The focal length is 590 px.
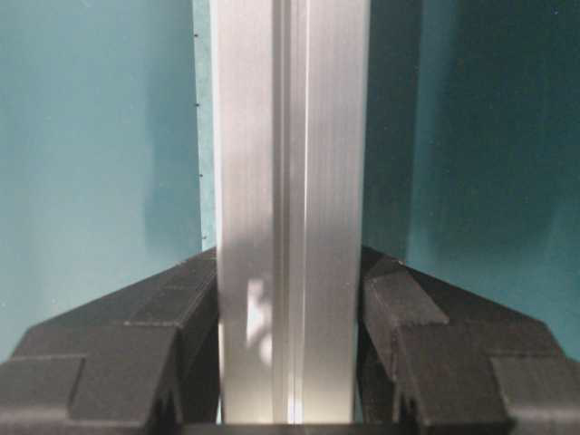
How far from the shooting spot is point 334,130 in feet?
0.37

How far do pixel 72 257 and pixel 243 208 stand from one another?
82 mm

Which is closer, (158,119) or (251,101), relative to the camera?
(251,101)

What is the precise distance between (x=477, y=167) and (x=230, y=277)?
0.09 metres

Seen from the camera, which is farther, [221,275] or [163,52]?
[163,52]

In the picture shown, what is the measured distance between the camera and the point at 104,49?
15.8 cm

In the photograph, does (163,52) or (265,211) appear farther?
(163,52)

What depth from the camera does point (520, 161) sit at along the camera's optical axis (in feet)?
0.54

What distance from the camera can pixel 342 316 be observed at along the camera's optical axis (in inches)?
4.67

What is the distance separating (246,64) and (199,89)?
0.05m

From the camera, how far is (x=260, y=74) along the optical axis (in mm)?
110

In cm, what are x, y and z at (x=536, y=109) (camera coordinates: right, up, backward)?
(6.9, 3.2, -16.2)

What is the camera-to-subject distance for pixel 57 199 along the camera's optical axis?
0.557 feet

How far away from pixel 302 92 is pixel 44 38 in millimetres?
85

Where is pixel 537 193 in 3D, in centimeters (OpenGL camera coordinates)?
(7.2, 0.9, -16.8)

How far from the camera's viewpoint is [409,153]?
0.17m

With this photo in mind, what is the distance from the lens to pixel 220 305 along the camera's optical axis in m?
0.12

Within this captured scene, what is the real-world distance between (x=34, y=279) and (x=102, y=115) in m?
0.05

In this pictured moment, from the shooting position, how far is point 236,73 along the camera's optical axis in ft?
0.36

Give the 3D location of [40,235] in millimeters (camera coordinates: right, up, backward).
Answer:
(-72, -3, -173)

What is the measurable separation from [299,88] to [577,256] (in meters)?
0.11
